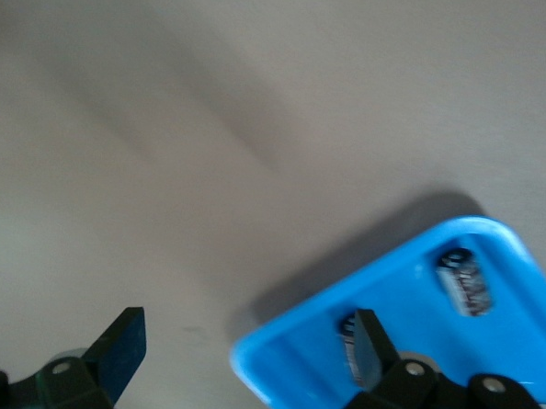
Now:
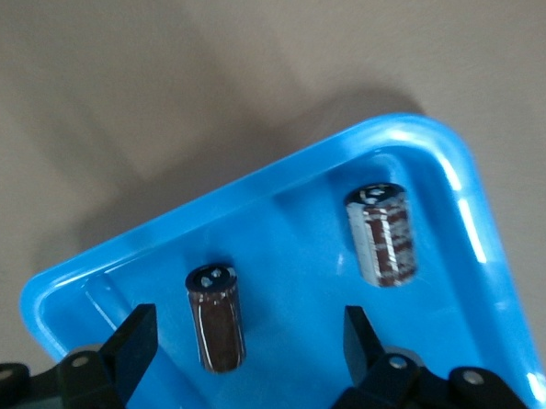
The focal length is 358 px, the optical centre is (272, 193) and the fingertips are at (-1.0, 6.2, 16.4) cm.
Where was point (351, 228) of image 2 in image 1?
[442, 282]
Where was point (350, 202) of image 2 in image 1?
[440, 266]
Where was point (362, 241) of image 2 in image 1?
[452, 290]
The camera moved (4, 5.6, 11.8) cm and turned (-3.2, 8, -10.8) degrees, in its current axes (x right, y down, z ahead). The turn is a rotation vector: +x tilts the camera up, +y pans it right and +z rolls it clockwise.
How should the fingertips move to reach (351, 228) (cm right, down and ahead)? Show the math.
In image 1: (442, 282)
Lens distortion: small
Corrected for the turn = (442, 282) rotated by (3.2, -8, 10.8) degrees = (366, 281)
Parallax in y = 281 - 228 = 53 px
Pixels from centre = 281 - 193 = 88 px
Depth = (focal length · move down - pixels from centre · move ahead) / parallax = (358 · 5.6 - 88 · 11.8) / 53 = (2004.8 - 1038.4) / 53 = 966.4 / 53 = 18.2 cm
Right of the camera = (x - centre x) · depth / focal length = (351 - 272) · 18.2 / 358 = 4.0 cm
Down from the camera = (y - centre y) · depth / focal length = (228 - 193) · 18.2 / 358 = 1.8 cm
From the fingertips = (right, down, depth) - fingertips = (4.0, 1.8, 18.2) - (-1.0, 6.2, 16.4) = (5.0, -4.4, 1.8) cm
Between the fingers? no
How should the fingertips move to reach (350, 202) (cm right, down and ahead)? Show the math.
In image 1: (440, 266)
Lens distortion: small
Corrected for the turn = (440, 266) rotated by (3.2, -8, 10.8) degrees = (368, 266)
Parallax in y = 266 - 202 = 64 px
Pixels from centre = 266 - 193 = 73 px
Depth = (focal length · move down - pixels from centre · move ahead) / parallax = (358 · 5.6 - 73 · 11.8) / 64 = (2004.8 - 861.4) / 64 = 1143.4 / 64 = 17.9 cm
Right of the camera = (x - centre x) · depth / focal length = (350 - 272) · 17.9 / 358 = 3.9 cm
Down from the camera = (y - centre y) · depth / focal length = (202 - 193) · 17.9 / 358 = 0.5 cm
From the fingertips = (right, down, depth) - fingertips = (3.9, 0.5, 17.9) - (-1.0, 6.2, 16.4) = (4.9, -5.7, 1.5) cm
Between the fingers? no
